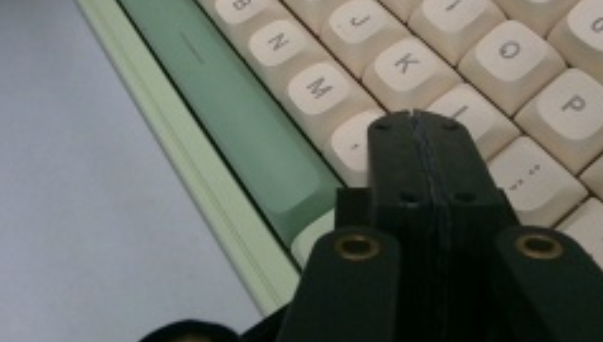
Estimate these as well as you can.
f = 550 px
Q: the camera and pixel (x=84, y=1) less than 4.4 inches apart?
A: no
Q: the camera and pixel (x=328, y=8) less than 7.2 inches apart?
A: yes
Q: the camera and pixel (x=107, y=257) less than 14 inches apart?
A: yes
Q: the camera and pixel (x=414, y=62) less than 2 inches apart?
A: no
